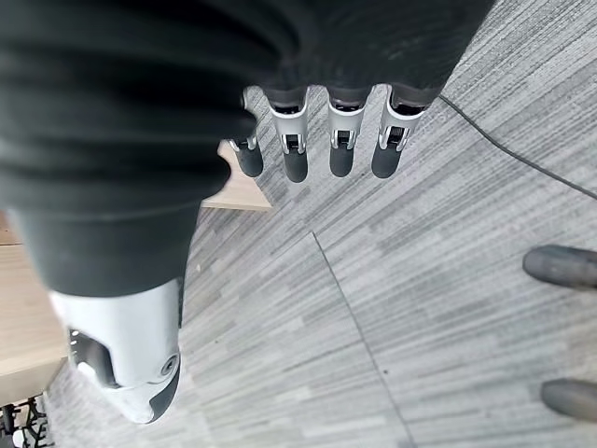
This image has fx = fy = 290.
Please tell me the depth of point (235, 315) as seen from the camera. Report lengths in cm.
109.1 centimeters
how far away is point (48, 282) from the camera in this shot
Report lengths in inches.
2.4 inches
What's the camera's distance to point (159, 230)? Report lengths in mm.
60 millimeters
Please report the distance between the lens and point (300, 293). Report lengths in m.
0.868 meters
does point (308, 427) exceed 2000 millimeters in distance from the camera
No
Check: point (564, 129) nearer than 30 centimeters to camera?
No
